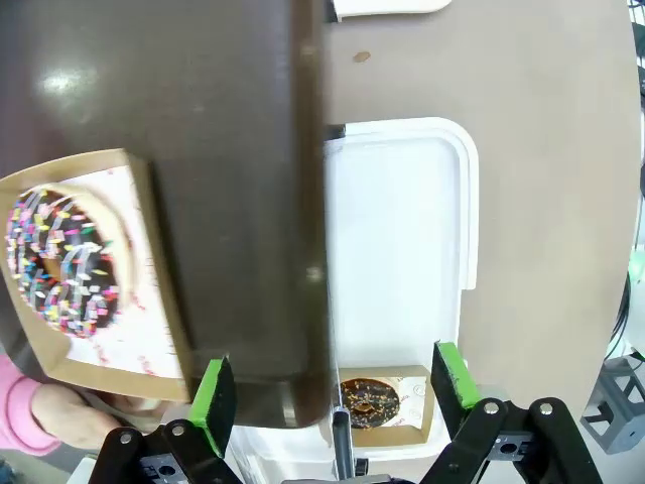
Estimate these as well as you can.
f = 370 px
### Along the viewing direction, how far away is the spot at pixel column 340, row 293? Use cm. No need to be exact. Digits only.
41

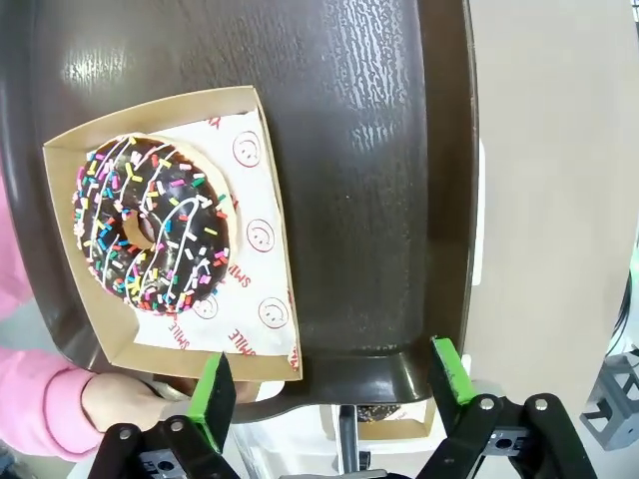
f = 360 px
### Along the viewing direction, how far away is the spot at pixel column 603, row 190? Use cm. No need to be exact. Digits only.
34

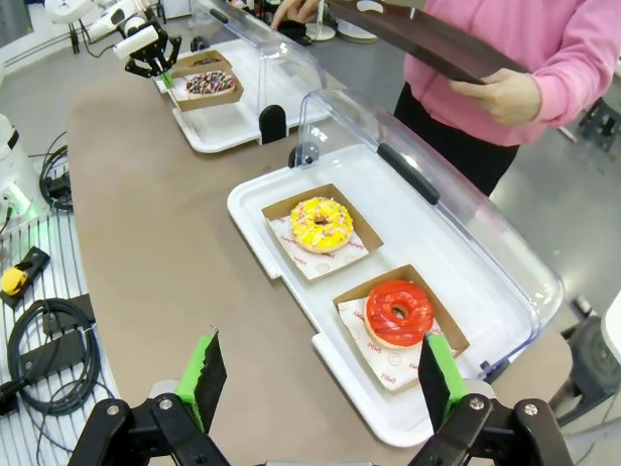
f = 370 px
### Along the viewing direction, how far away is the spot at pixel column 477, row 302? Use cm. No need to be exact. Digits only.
50

